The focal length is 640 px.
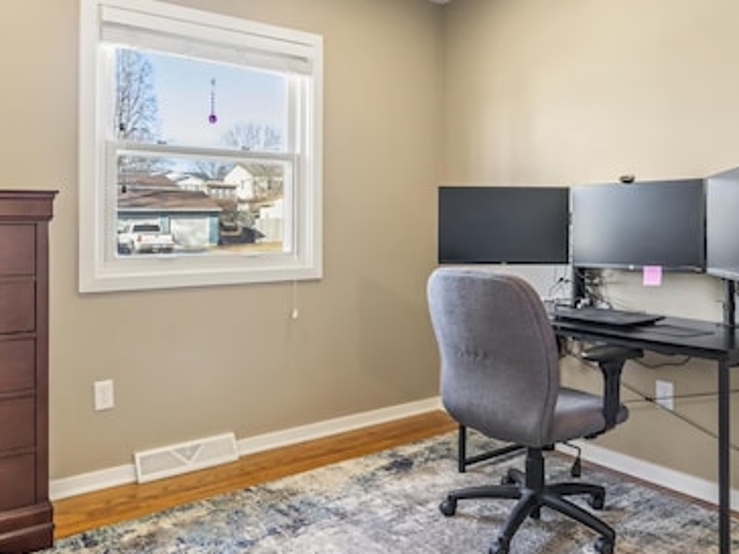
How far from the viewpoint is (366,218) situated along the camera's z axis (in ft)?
12.3

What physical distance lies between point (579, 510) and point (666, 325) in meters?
0.85

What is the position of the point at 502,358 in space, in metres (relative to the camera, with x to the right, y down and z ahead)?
(0.47, 0.28, 2.27)

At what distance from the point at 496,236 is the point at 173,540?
6.44 ft

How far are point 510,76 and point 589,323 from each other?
64.8 inches

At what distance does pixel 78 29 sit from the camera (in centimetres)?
278

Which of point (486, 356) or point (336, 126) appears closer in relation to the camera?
point (486, 356)

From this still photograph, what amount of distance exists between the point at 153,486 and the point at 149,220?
1.22 meters

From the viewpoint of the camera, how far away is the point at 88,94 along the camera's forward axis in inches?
111

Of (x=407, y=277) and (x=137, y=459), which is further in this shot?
(x=407, y=277)

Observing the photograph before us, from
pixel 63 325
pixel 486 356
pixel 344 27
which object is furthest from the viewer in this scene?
pixel 344 27

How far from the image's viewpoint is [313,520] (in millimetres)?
2635

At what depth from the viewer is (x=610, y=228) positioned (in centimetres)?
295

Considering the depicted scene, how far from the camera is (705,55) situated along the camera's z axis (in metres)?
2.69

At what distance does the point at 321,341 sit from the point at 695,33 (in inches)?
94.5

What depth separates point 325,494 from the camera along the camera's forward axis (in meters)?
2.88

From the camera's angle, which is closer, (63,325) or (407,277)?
(63,325)

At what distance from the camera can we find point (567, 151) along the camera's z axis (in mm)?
3313

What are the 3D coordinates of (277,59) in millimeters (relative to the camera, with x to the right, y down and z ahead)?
(-484, -1149, 3341)

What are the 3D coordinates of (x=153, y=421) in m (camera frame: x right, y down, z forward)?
(-1.01, 0.67, 3.11)

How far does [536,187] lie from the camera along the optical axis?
10.8 ft

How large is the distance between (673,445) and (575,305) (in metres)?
0.77

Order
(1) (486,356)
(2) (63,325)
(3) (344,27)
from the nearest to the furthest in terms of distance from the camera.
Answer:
(1) (486,356) → (2) (63,325) → (3) (344,27)
